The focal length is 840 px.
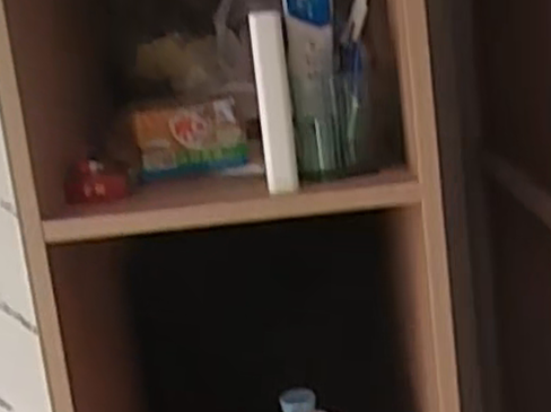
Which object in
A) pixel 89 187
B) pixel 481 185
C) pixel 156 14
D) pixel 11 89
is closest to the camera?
pixel 11 89

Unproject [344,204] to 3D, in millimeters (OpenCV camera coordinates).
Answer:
(62, -1, 746)

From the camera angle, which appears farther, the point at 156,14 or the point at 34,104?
the point at 156,14

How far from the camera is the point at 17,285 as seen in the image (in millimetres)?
727

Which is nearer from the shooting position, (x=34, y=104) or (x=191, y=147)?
(x=34, y=104)

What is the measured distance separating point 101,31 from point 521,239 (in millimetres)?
743

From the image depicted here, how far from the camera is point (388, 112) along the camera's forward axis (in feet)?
2.60

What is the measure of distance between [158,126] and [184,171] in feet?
0.18

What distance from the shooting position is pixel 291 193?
2.416 feet

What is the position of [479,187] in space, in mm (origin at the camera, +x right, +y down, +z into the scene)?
(326, -29, 1332)

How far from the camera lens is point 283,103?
716 mm

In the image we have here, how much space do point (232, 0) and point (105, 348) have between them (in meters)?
0.40

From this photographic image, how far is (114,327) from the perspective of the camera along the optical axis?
2.924 ft

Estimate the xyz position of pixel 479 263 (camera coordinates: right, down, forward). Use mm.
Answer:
(338, 95, 1383)

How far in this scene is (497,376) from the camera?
1.44m

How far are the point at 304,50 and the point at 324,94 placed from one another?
4.5 cm

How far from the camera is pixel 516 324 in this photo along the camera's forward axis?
4.594 ft

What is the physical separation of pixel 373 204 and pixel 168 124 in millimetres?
236

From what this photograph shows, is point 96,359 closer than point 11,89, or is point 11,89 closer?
point 11,89

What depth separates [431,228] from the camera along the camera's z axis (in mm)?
705

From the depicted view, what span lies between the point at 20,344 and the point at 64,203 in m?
0.13

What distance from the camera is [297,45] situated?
0.76 metres

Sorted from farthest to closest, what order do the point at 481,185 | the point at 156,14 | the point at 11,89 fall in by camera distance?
the point at 481,185 > the point at 156,14 > the point at 11,89
